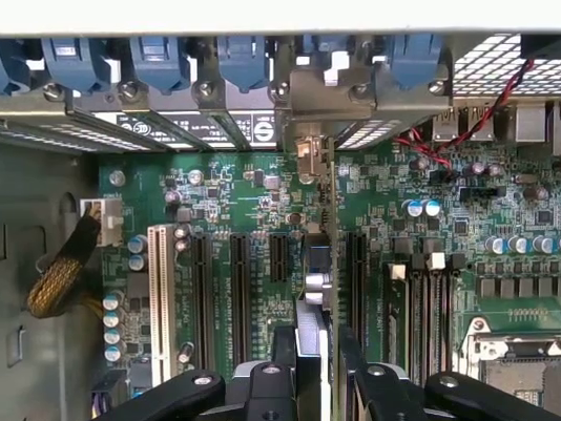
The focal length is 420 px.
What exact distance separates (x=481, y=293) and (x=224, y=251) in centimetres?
13.8

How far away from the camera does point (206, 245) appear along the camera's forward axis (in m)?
0.22

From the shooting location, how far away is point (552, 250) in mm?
216

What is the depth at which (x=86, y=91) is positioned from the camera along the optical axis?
103mm

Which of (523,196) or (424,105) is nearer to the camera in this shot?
(424,105)

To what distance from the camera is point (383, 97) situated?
10.9cm

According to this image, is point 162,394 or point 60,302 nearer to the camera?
point 162,394

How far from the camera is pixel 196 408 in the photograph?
0.09 meters

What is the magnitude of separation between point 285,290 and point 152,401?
0.446 feet

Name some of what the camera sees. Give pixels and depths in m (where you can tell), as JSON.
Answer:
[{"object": "motherboard", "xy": [252, 182], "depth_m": 0.220}, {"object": "gpu", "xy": [313, 318]}]

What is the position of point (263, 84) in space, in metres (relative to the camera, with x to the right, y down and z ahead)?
(-0.004, -0.031, 0.103)

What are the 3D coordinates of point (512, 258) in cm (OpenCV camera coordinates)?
(12.5, 2.6, 22.2)

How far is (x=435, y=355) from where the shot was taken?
0.728 ft

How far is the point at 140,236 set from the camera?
0.712ft

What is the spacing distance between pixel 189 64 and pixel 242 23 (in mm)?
41

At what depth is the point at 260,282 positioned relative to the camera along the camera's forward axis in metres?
0.22

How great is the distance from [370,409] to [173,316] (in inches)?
6.07

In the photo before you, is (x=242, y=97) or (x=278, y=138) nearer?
(x=242, y=97)
